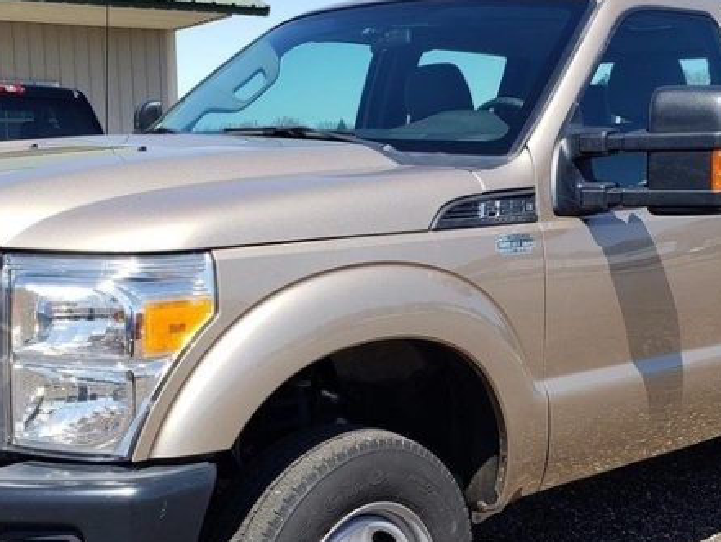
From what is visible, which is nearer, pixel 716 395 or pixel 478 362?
pixel 478 362

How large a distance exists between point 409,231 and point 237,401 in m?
0.71

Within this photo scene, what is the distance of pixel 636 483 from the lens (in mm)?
5541

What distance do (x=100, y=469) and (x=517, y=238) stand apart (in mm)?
1375

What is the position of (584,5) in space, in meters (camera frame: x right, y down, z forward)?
(0.72, -0.84, 3.96)

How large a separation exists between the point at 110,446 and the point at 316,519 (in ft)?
1.79

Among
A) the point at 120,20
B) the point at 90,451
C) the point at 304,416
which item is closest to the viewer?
the point at 90,451

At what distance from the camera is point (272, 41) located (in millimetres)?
4764

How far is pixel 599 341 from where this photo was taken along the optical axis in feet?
12.1

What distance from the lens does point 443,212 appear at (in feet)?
10.8

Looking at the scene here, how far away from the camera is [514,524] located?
4.95m

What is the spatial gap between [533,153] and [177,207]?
117 centimetres

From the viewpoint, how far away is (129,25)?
17.7m

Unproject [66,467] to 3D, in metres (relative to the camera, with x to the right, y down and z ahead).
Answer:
(-0.64, 0.43, 2.67)

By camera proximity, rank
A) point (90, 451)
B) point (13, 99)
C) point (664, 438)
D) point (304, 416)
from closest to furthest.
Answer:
point (90, 451) < point (304, 416) < point (664, 438) < point (13, 99)

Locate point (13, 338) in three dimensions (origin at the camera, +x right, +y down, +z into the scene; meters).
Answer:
(-0.75, 0.15, 2.68)

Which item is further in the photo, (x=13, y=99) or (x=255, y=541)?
(x=13, y=99)

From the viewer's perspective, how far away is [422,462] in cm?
315

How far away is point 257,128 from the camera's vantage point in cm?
417

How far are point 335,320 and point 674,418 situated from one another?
1.60m

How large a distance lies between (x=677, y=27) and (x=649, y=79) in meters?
0.26

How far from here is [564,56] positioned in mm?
3759

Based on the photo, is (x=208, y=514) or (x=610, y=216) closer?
(x=208, y=514)
